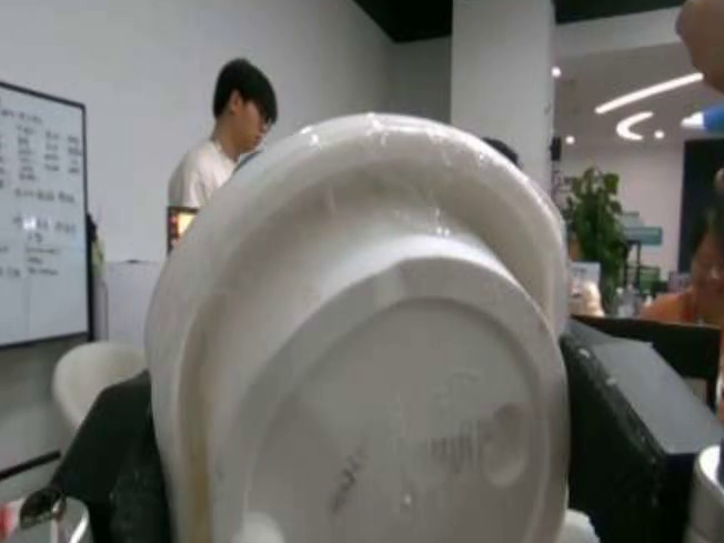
### The spot at column 532, row 91 and the spot at column 205, row 63: which of them is farther from the lens?
spot at column 532, row 91

### the camera and the spot at column 60, row 131 more than 6 ft apart? (Y/N)
Y

### What's the z-distance of the spot at column 675, row 123 from the camera in feet? A rough figure will do.
20

### How far is the spot at column 3, row 340 from me, looking through this camera in feet? A rough figure will do.
8

### Guess how far the spot at column 96, row 77 is from the lens. In feet, please. A rough figure will do.
10

